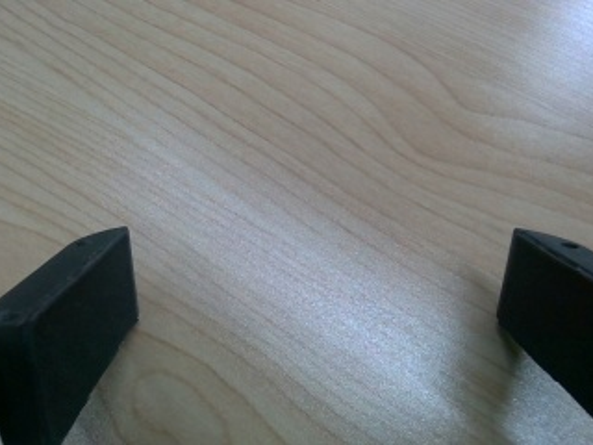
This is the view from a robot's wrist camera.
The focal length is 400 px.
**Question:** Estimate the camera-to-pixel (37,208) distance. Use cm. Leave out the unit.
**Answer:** 10.9

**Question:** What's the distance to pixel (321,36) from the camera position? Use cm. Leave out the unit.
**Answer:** 14.4

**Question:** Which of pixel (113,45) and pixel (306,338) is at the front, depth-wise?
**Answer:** pixel (306,338)

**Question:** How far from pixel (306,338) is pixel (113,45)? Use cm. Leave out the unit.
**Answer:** 12.0

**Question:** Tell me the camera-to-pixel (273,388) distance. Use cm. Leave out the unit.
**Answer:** 9.0

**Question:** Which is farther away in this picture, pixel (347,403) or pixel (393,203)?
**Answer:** pixel (393,203)

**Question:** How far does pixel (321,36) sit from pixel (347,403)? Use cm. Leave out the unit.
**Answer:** 12.0

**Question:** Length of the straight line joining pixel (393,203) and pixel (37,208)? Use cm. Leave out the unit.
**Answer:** 9.9

